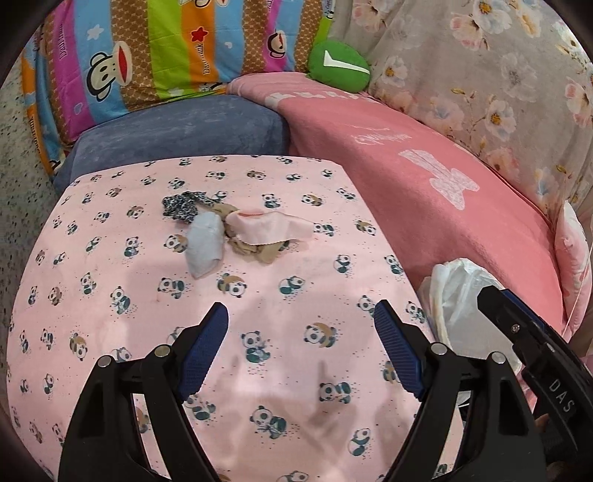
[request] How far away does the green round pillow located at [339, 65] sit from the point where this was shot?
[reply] About 905 millimetres.
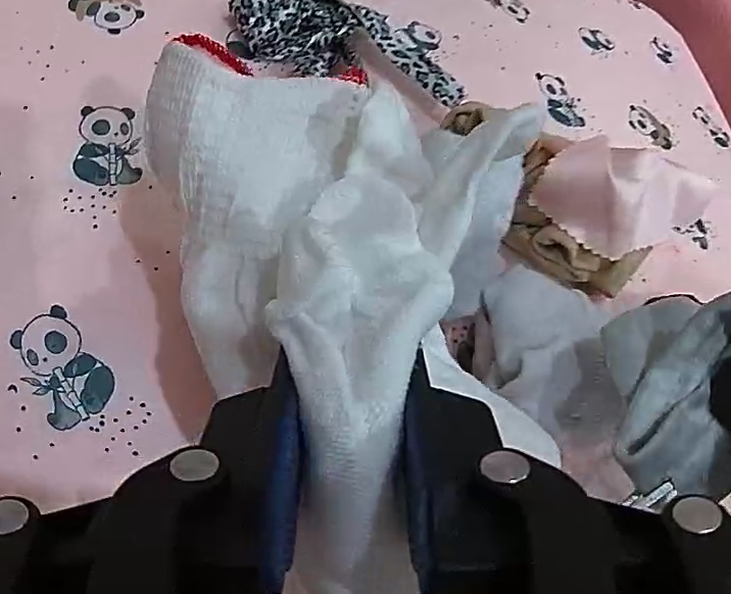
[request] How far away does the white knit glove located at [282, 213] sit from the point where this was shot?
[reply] About 123 millimetres.
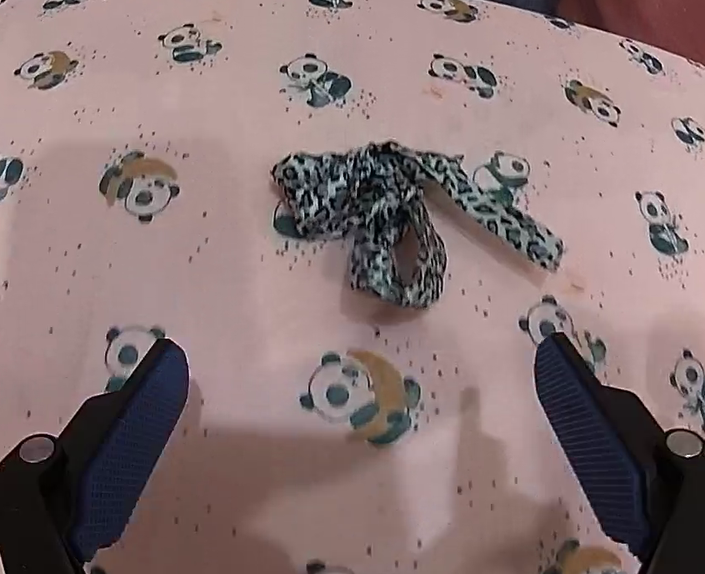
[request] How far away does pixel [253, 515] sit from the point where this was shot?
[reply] About 139 millimetres.
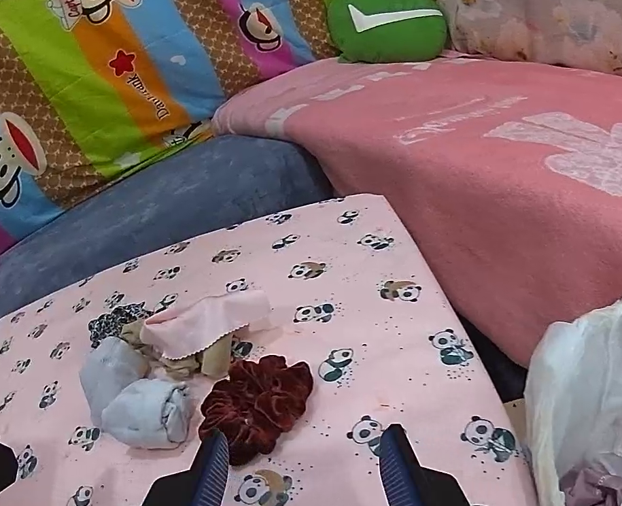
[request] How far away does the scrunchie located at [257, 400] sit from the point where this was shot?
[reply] About 250 millimetres.
